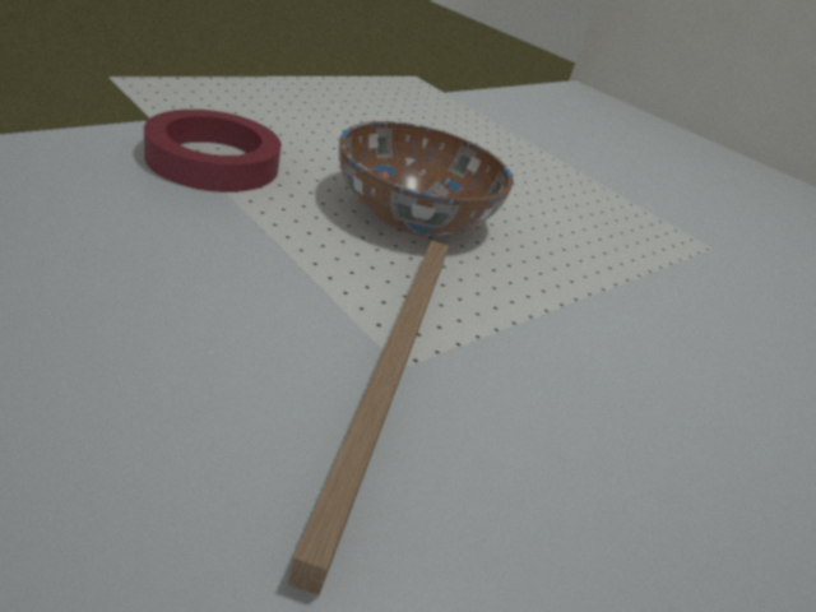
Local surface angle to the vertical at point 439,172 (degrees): 41 deg
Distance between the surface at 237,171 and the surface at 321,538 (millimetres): 326 mm
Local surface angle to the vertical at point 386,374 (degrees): 90 deg
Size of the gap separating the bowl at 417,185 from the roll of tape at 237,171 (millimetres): 51 mm
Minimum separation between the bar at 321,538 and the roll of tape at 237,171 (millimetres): 151 mm
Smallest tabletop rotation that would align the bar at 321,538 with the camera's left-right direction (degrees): 77 deg
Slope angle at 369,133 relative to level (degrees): 83 deg
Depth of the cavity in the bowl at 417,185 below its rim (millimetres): 49 mm
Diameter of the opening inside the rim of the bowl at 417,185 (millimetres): 137 mm
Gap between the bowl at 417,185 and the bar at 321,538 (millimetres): 13 mm
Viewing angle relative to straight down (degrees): 56 deg
